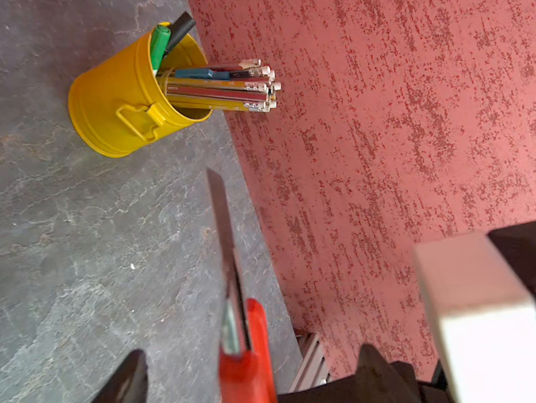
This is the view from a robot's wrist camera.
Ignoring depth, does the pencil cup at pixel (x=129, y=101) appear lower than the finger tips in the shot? No
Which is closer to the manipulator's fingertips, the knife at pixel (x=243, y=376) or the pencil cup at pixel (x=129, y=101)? The knife
